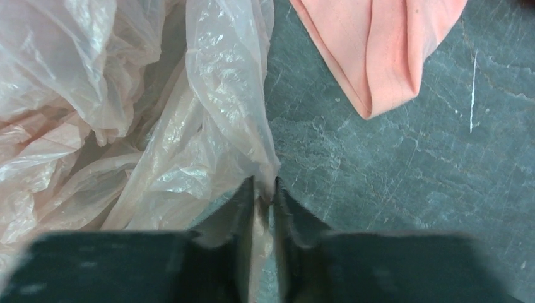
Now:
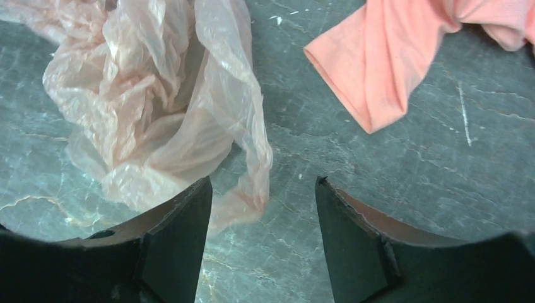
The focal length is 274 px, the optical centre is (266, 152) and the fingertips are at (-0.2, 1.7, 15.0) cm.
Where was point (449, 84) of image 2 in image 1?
[465, 53]
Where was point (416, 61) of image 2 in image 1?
[437, 19]
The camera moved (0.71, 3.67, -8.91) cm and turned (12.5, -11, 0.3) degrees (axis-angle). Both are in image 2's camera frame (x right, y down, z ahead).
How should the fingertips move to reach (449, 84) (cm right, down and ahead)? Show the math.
Match in image 1: (465, 53)
Lens distortion: small
With the camera's turn undone = (465, 53) rotated by (-12.5, 11, -0.3) degrees = (543, 104)
Disparity in x = 543 - 449 = 94 px
Pixels from centre = 543 - 266 = 277 px
Depth = (focal length * move right - pixels from centre * move ahead) / disparity = (274 * 0.71 - 277 * (-8.91)) / 94 = (194.54 - (-2468.07)) / 94 = 2662.61 / 94 = 28.3 cm
Right of the camera ~ 19.2 cm
Down from the camera ~ -7.1 cm
From the fingertips = (right, down, depth) - fingertips = (19.2, -7.1, 28.3) - (-0.2, 1.7, 15.0) = (19.4, -8.8, 13.3) cm
Between the fingers? no
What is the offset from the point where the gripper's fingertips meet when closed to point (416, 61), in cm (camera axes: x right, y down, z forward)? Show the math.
Match in image 1: (437, 19)
Lens distortion: small
With the camera's turn undone = (437, 19) rotated by (-12.5, 11, -0.3) degrees = (501, 72)
Disparity in x = 501 - 416 = 85 px
Pixels from centre = 501 - 266 = 235 px
Depth = (focal length * move right - pixels from centre * move ahead) / disparity = (274 * 0.71 - 235 * (-8.91)) / 85 = (194.54 - (-2093.85)) / 85 = 2288.39 / 85 = 26.9 cm
Right of the camera ~ 14.9 cm
Down from the camera ~ -9.0 cm
From the fingertips = (right, down, depth) - fingertips = (14.9, -9.0, 26.9) - (-0.2, 1.7, 15.0) = (15.1, -10.7, 11.9) cm
Between the fingers? no
